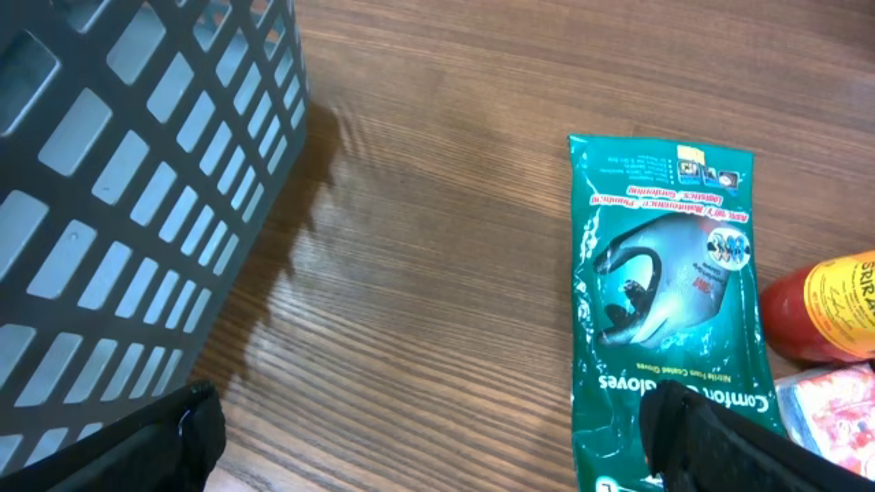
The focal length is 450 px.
Question: A guess about which side of the teal packet @ (663, 275) the red bottle @ (818, 302) is on turned out correct. Which side was guessed, left or right?
Answer: Right

Question: Seen from the camera, does reaching the red bottle @ (818, 302) from its left put the hand between the teal packet @ (663, 275) and the red bottle @ (818, 302)?
Answer: Yes

